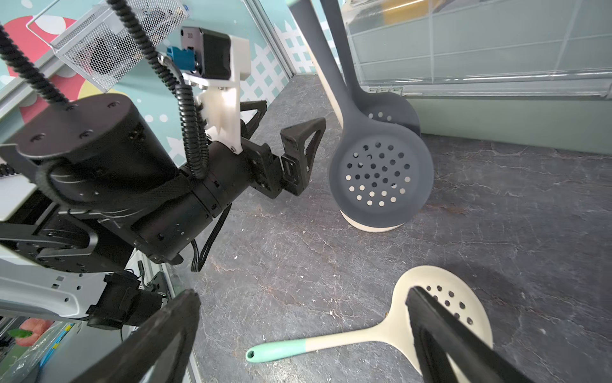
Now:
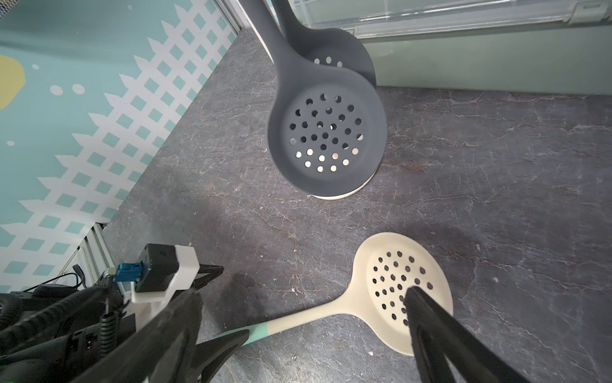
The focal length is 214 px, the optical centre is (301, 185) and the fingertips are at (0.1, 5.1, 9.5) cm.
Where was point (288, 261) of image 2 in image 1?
[327, 285]
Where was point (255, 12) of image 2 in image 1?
[331, 76]
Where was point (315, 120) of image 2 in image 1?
[369, 162]
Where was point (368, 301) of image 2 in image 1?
[406, 334]
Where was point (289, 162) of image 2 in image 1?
[343, 194]
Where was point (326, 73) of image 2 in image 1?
[382, 127]
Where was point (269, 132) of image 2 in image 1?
[330, 168]
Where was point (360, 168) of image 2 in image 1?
[406, 206]
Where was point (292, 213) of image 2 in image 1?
[333, 240]
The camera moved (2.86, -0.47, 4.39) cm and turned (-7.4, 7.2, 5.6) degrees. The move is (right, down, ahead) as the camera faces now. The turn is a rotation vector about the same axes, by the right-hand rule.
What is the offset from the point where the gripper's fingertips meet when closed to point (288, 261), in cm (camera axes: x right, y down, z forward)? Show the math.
In image 1: (327, 285)
Lens distortion: small
Without the rotation = (327, 285) rotated by (7.4, -7.2, -5.6) degrees = (307, 251)
Shift in x = 307 - 288 = 19 px
Pixels from centre = 307 - 301 = 6 px
Depth = (focal length * move right - pixels from centre * move ahead) / shift = (214 * 2.86 - 6 * 4.39) / 19 = (612.04 - 26.34) / 19 = 585.7 / 19 = 30.8 cm
Right of the camera: about -1.9 cm
Down from the camera: about 10.2 cm
Offset = (right, down, depth) - fingertips = (-1.9, 10.2, 30.8) - (0.1, 5.1, 9.5) = (-2.0, 5.1, 21.3) cm
If I closed now, would that point be between the fingertips? no
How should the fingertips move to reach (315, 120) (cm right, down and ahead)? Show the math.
In image 1: (369, 162)
Lens distortion: small
Without the rotation = (369, 162) rotated by (7.4, -7.2, -5.6) degrees = (338, 129)
Shift in x = 338 - 315 = 23 px
Pixels from centre = 338 - 301 = 37 px
Depth = (focal length * move right - pixels from centre * move ahead) / shift = (214 * 2.86 - 37 * 4.39) / 23 = (612.04 - 162.43) / 23 = 449.61 / 23 = 19.5 cm
Right of the camera: about 1.3 cm
Down from the camera: about -5.5 cm
Offset = (right, down, depth) - fingertips = (1.3, -5.5, 19.5) - (0.1, 5.1, 9.5) = (1.2, -10.6, 10.0) cm
If I closed now, would that point be between the fingertips? no
